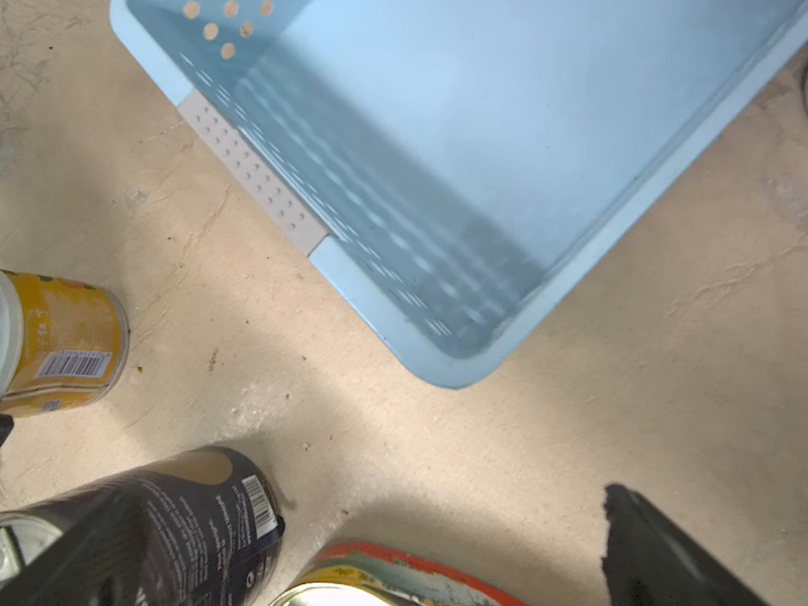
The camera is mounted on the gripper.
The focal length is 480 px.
* **alignment offset from the tool axis to the light blue basket @ 503,53:** 65 mm to the right; 61 mm up
* **axial distance tip to the light blue basket @ 503,53:** 204 mm
